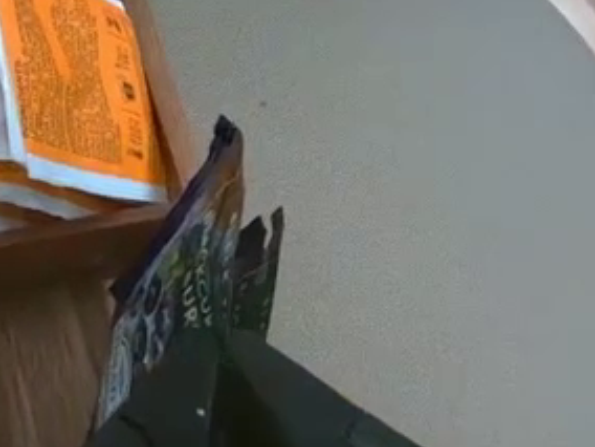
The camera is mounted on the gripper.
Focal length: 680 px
### What's the camera's distance to the dark navy tea sachet located at (193, 288)?
0.128 m.

### Please compute the straight-line distance between the dark navy tea sachet located at (193, 288) and the spot at pixel (558, 263).
0.196 m.

### Okay, the spot at pixel (298, 385) versus the spot at pixel (558, 263): which one's closer to the camera?
The spot at pixel (298, 385).

### Estimate depth: the spot at pixel (11, 198).
0.149 m.

### Give me the range from the camera to the spot at pixel (336, 202).
0.260 m.

